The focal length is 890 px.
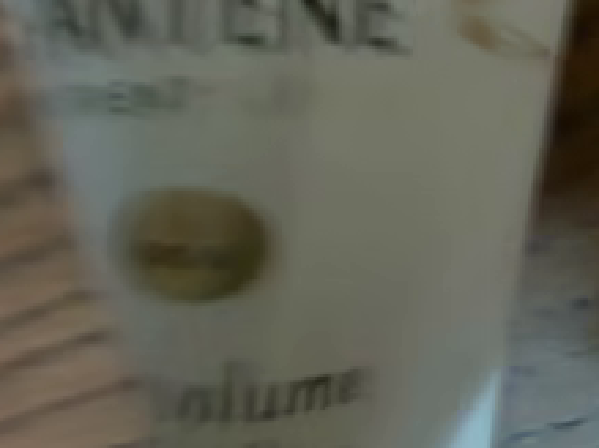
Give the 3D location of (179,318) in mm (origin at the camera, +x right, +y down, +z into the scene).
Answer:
(-9, 7, 73)

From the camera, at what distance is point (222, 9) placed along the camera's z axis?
6.4 centimetres

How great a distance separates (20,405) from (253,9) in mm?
84

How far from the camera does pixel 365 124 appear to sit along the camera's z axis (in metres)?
0.07

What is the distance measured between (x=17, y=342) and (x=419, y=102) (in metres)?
0.08

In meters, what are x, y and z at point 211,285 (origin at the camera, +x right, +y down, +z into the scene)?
(-0.007, 0.005, 0.071)

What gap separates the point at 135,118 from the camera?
0.221 ft

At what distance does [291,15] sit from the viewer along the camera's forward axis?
6.5 cm

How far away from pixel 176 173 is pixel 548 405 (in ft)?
0.22

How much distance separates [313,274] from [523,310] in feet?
0.15

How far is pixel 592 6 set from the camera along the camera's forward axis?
0.10 meters

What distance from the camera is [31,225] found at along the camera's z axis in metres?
0.12

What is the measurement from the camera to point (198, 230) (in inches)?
2.73

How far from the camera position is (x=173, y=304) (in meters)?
0.07

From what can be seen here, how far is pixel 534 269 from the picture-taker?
0.353 feet

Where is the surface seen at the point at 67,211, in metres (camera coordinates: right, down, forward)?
(-0.029, -0.002, 0.118)
